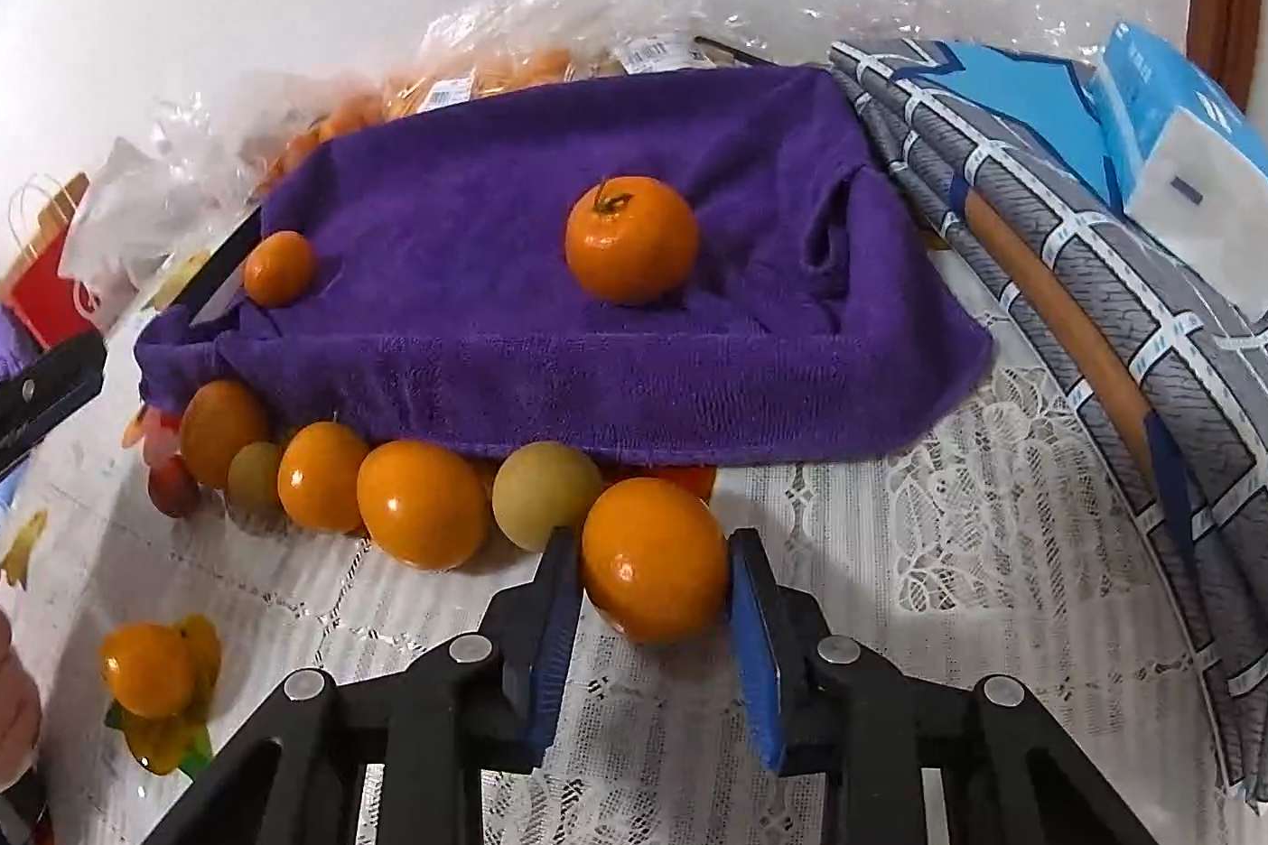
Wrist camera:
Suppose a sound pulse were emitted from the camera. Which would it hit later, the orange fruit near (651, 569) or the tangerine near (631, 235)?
the tangerine
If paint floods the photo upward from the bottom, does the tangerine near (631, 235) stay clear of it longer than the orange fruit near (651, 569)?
yes
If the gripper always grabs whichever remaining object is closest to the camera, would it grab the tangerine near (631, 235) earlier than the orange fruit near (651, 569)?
no
